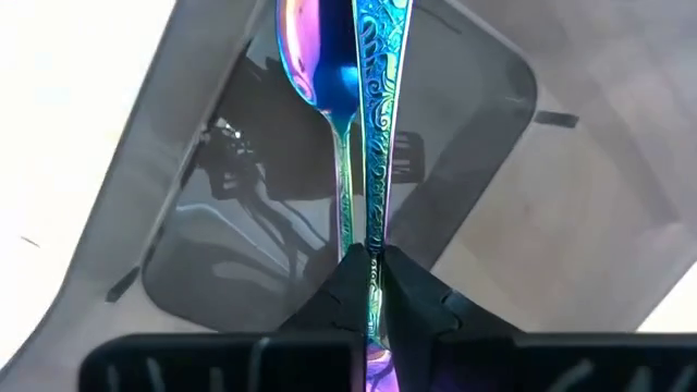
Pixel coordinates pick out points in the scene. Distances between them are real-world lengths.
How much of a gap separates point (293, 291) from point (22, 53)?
0.141m

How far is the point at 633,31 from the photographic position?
0.156 meters

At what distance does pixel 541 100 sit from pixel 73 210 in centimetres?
21.0

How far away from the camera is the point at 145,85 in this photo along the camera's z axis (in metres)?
0.137

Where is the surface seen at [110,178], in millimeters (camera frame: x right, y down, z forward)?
(-97, -8, 146)

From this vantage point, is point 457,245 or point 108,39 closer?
point 108,39

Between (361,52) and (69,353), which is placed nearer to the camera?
(361,52)

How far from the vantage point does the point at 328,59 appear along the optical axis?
0.325ft

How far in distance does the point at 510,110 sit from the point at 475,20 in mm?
42

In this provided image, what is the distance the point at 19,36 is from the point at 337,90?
121 millimetres

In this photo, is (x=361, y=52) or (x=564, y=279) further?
(x=564, y=279)

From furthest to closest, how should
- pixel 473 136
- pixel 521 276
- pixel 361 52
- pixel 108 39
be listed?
1. pixel 521 276
2. pixel 473 136
3. pixel 108 39
4. pixel 361 52

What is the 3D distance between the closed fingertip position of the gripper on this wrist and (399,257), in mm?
14

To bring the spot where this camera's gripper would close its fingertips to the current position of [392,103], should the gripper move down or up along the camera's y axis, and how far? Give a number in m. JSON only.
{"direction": "up", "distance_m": 0.041}

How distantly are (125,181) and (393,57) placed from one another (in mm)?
124

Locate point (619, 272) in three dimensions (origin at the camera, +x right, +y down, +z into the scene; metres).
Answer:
(0.151, 0.041, 0.193)

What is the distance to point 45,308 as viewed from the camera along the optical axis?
16.0 centimetres

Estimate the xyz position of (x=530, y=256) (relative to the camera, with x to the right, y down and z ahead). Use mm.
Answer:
(97, 30, 183)

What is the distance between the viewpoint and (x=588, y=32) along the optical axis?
0.504 ft

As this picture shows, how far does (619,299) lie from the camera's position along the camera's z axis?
19.9 cm

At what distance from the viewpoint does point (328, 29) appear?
96 mm

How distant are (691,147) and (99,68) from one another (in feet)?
0.890

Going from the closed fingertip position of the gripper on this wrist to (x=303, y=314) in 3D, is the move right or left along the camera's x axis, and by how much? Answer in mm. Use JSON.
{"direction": "left", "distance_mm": 18}

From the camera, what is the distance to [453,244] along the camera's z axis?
0.571ft

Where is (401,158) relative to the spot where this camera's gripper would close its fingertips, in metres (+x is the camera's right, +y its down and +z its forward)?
(0.015, -0.036, 0.048)

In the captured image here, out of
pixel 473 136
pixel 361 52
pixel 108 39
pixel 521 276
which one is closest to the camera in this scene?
pixel 361 52

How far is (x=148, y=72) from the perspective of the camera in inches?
5.34
